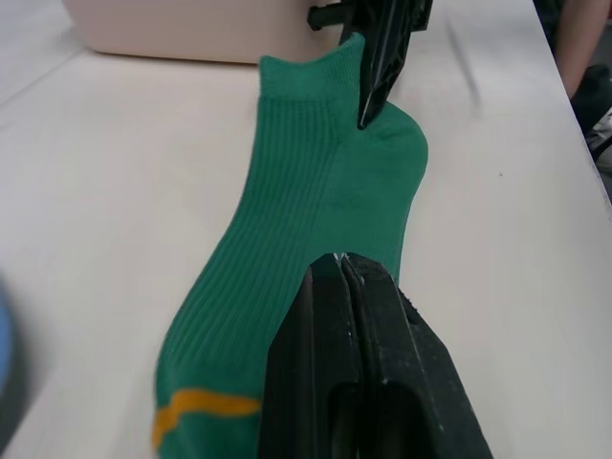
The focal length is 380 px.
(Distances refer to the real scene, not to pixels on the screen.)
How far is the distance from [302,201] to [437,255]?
0.066 metres

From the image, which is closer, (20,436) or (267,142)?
(20,436)

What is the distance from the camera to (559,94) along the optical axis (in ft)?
0.903

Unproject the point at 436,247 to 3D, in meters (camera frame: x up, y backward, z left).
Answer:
(-0.009, -0.172, -0.060)

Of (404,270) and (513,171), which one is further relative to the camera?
(513,171)

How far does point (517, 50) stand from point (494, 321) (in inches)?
10.89

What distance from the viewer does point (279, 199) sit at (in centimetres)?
16.1

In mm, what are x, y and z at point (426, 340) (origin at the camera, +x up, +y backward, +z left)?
(-19, -64, -21)

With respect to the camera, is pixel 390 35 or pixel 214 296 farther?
pixel 390 35

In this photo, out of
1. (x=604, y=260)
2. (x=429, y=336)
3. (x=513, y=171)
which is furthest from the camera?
(x=513, y=171)

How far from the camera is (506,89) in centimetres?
28.1

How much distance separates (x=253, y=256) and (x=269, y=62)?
0.316 feet

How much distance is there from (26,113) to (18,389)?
23.0 centimetres

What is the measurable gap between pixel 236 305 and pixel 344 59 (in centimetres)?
13.1

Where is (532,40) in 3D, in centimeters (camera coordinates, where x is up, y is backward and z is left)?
(16.7, -33.3, -20.4)

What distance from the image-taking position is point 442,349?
0.209 feet

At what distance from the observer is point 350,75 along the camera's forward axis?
188 millimetres

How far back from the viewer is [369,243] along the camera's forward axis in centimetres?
14.9

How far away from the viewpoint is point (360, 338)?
64mm

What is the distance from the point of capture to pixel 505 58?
312mm

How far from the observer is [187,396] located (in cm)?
10.4

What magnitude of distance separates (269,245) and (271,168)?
41mm

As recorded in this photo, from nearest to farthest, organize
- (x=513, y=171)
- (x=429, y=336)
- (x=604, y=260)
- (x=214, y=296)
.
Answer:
(x=429, y=336) → (x=214, y=296) → (x=604, y=260) → (x=513, y=171)
